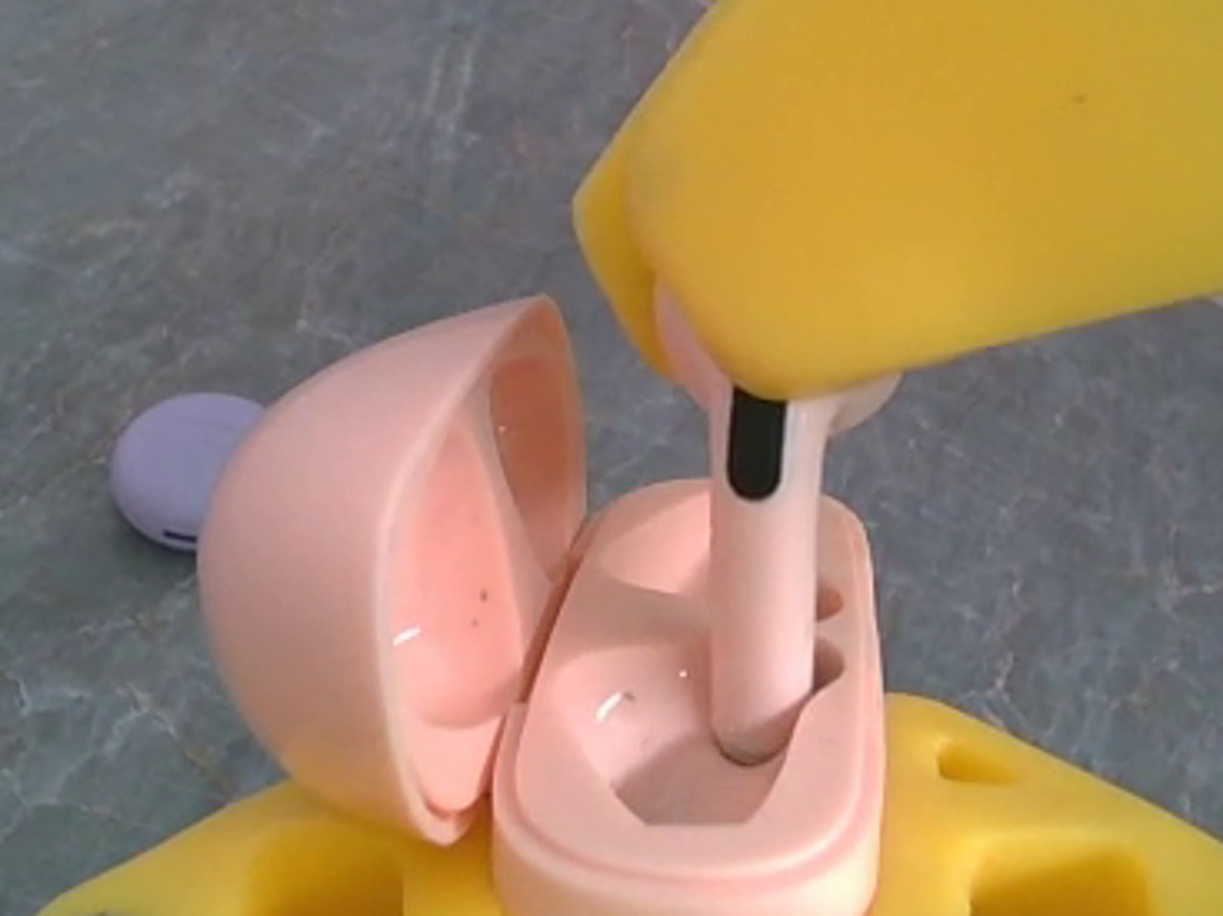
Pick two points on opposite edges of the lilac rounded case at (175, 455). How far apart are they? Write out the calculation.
True size ≈ 4.3 cm
Edge pixels: (138, 530), (207, 393)
Size in pixels = √((207 − 138)² + (530 − 393)²) = 153 px
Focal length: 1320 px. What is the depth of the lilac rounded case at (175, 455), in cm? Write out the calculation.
Distance from the camera = focal length × true size / size in pixels = 1320 × 4.3 / 153 = 37.1 cm
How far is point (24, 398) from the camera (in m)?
0.374
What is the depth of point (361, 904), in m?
0.069
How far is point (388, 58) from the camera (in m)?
0.583
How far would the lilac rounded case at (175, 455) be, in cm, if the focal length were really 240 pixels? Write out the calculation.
Distance from the camera = focal length × true size / size in pixels = 240 × 4.3 / 153 = 6.7 cm
